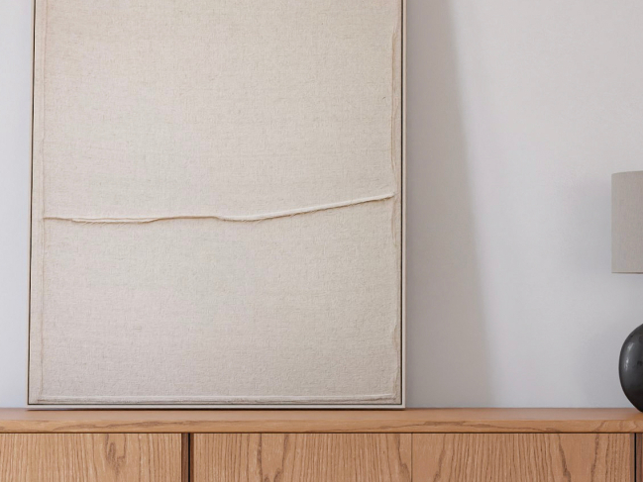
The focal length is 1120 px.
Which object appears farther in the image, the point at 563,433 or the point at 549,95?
the point at 549,95

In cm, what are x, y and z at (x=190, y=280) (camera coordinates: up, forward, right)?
(-10, 275, -31)

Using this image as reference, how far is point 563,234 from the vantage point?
108 inches

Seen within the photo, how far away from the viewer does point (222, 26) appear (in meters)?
2.79

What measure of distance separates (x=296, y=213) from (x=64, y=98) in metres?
0.63

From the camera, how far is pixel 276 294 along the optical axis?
107 inches

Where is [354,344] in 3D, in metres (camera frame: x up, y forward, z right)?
(-0.25, 2.70, 0.08)

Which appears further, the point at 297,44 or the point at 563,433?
the point at 297,44

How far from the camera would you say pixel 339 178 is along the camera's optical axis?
2.73 m

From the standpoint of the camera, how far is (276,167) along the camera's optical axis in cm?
275

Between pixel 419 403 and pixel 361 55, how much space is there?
87 cm

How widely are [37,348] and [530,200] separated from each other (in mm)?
1254

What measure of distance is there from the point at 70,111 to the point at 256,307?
66 centimetres

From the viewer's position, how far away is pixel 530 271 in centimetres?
275

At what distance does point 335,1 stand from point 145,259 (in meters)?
0.78

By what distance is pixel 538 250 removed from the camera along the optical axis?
9.04 feet

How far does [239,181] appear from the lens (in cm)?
276

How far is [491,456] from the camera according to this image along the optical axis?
2.36 metres

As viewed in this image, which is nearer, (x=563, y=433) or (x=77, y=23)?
(x=563, y=433)

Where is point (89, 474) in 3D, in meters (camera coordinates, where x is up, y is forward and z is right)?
(-0.50, 2.46, -0.49)

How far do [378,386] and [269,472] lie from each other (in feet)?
1.28
